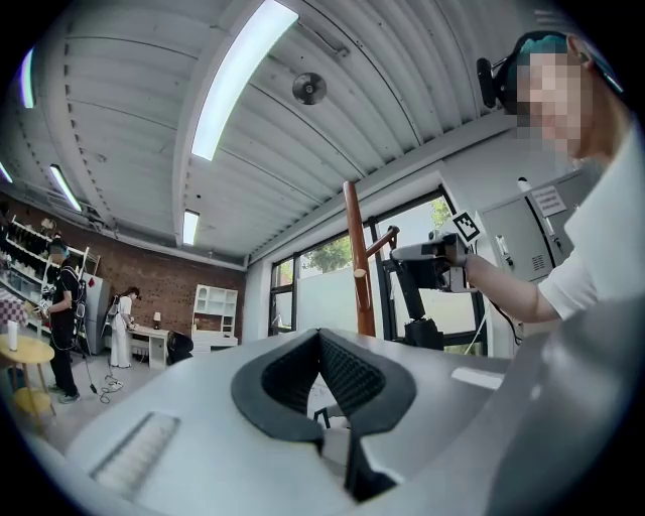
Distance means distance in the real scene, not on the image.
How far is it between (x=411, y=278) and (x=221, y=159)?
6.792 feet

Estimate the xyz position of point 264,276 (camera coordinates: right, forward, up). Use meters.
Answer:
(-1.364, 3.571, -0.513)

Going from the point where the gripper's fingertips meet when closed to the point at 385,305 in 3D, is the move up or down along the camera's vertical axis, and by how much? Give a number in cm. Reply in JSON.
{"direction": "down", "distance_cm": 51.1}

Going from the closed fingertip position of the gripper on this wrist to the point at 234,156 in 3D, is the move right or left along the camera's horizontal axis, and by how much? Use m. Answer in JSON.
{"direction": "left", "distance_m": 0.966}

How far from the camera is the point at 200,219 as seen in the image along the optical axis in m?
2.381

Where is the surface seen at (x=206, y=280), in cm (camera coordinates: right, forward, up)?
(-303.2, 345.8, -66.5)

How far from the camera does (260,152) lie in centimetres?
139.4

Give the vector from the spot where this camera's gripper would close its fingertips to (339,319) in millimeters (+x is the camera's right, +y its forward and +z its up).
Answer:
(265, 1988, -882)

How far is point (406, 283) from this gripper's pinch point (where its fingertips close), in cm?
23.9

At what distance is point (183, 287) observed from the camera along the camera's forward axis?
3015 mm

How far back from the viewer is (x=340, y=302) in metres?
2.154

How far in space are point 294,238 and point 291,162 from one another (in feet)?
4.816

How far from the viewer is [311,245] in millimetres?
2879

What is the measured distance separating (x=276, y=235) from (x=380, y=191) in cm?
222.3

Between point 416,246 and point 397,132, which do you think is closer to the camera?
point 416,246

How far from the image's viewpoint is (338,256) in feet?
8.010

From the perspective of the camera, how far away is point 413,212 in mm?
1708

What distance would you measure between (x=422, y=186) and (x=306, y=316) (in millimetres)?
2600

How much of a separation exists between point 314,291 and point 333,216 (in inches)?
50.93

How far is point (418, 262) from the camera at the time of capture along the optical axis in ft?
0.888

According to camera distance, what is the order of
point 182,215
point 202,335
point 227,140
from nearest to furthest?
point 227,140 < point 182,215 < point 202,335

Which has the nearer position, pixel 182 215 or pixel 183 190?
pixel 183 190

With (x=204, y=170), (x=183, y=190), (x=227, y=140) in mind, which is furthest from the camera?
(x=183, y=190)

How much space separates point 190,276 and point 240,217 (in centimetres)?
238.7

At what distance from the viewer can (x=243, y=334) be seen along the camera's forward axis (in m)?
3.702

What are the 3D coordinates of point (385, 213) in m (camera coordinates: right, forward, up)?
(0.898, 1.959, 0.589)

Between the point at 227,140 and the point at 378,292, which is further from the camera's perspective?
the point at 378,292
